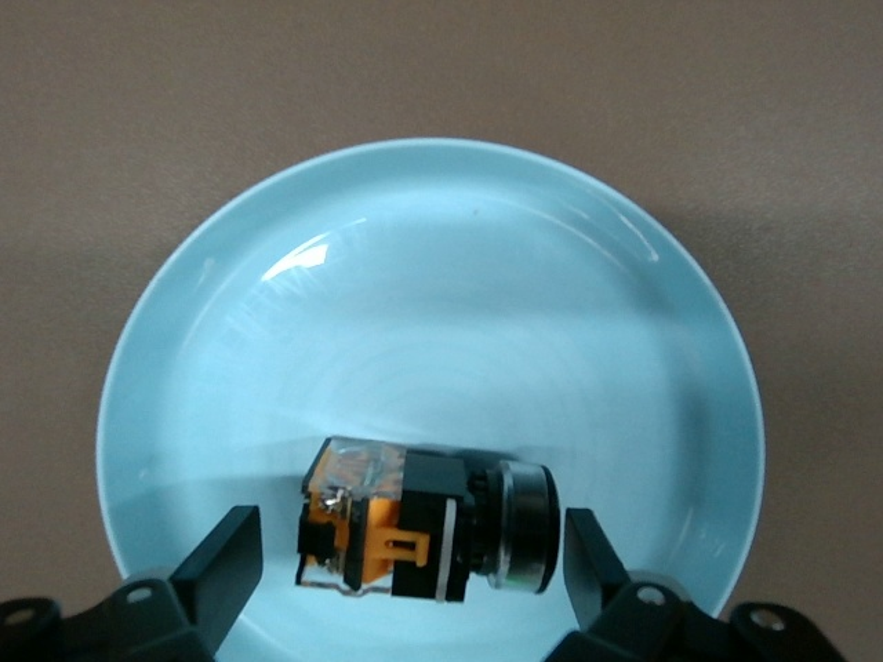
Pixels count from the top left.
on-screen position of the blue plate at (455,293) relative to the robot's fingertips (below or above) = above
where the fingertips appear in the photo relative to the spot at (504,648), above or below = above
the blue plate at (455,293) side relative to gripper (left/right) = right
